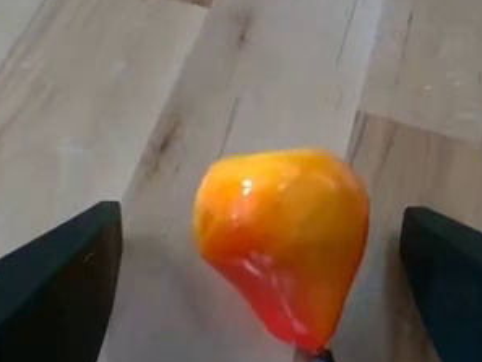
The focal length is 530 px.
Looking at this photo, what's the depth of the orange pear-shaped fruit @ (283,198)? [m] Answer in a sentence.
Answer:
The camera sees the orange pear-shaped fruit @ (283,198) at a depth of 0.086 metres.
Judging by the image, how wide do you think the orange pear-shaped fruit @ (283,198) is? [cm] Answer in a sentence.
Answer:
From the image, the width of the orange pear-shaped fruit @ (283,198) is estimated at 3.0 centimetres.
